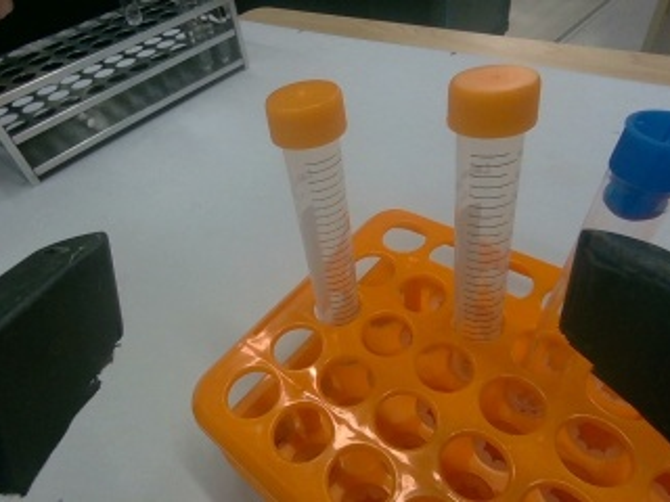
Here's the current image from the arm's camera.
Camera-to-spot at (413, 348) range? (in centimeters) 15.5
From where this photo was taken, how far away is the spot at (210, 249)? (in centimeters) 27.7
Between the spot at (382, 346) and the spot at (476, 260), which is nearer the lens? spot at (476, 260)
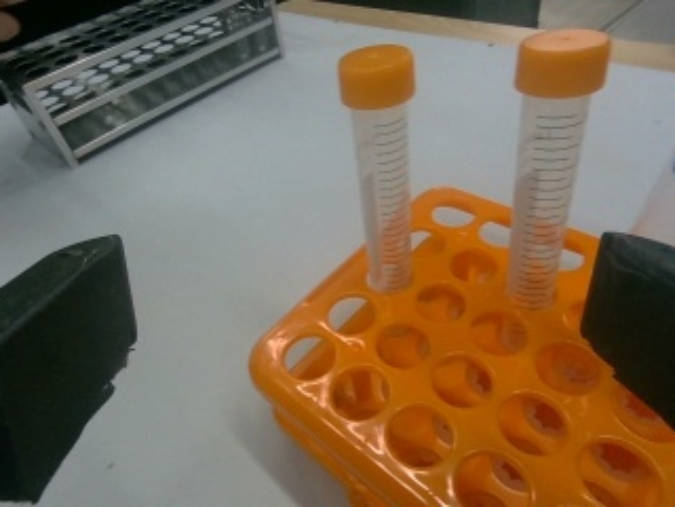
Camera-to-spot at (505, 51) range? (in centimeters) 42.1
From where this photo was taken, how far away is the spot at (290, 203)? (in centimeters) 29.9
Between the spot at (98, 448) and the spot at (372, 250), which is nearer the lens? spot at (372, 250)
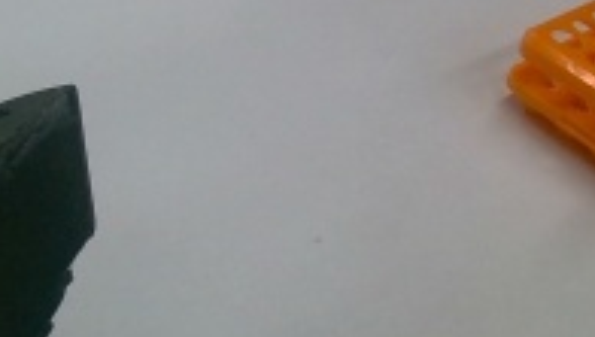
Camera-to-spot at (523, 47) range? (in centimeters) 33.0
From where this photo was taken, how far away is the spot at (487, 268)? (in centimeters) 27.8
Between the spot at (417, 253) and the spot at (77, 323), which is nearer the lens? spot at (77, 323)
